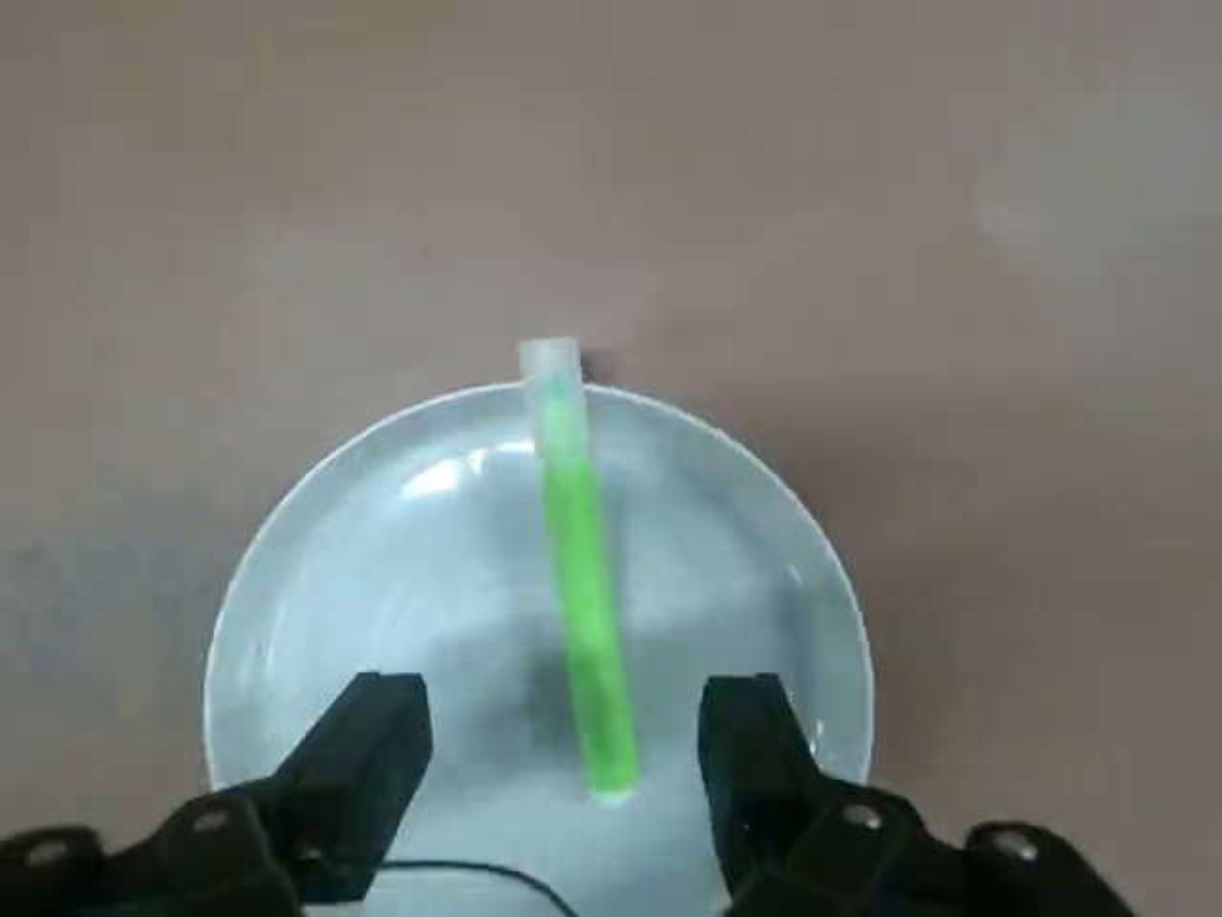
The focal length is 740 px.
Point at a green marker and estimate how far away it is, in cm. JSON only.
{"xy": [579, 574], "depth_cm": 20.9}
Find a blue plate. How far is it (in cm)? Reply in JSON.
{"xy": [537, 631], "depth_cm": 21.8}
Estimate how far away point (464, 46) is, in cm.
21.7
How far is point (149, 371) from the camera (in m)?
0.216
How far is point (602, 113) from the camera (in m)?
0.219
